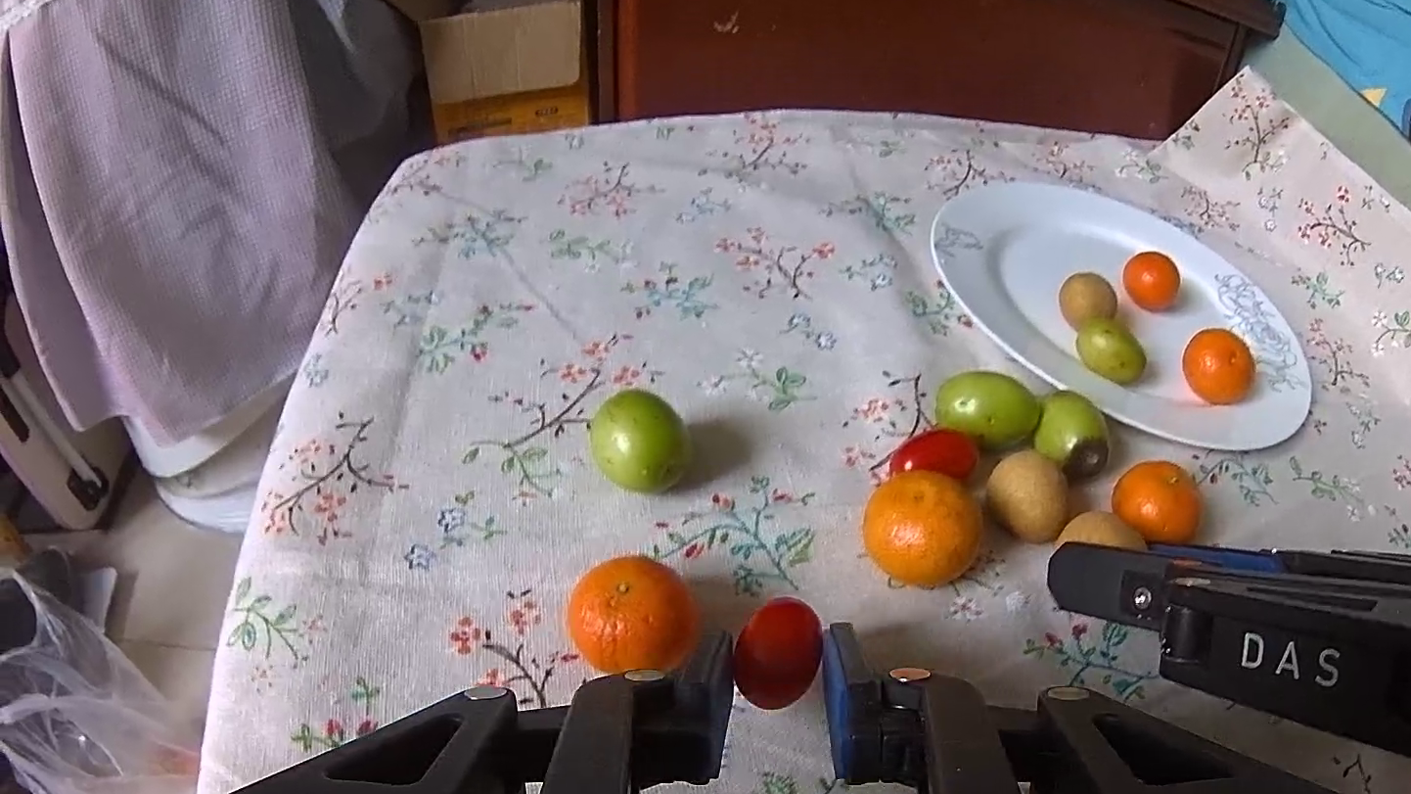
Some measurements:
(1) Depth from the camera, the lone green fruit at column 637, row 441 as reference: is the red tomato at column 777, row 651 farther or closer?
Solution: closer
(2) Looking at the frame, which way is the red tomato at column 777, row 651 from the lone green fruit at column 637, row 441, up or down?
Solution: down
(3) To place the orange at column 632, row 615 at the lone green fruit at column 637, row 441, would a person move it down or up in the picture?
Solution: up
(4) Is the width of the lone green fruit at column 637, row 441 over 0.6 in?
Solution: yes
